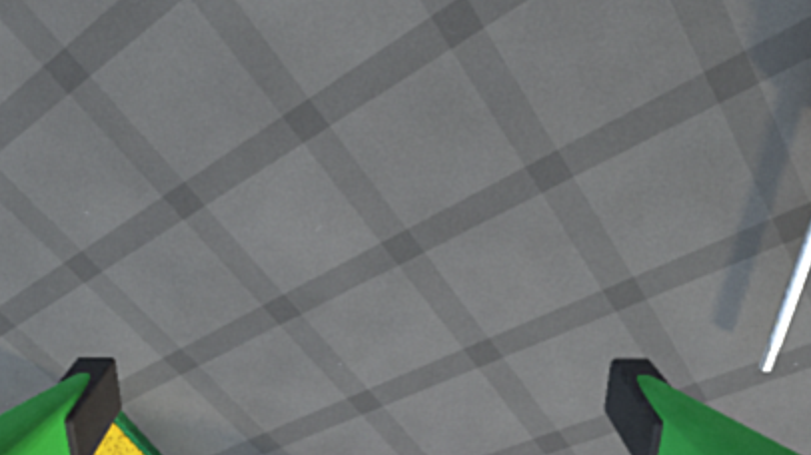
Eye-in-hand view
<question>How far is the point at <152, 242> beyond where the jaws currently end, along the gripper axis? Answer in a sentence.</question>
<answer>The approach depth from the fingertips to the point at <152, 242> is about 79 millimetres.</answer>
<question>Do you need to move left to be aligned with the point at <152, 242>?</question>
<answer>yes</answer>
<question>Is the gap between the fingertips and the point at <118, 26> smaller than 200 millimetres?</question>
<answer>yes</answer>
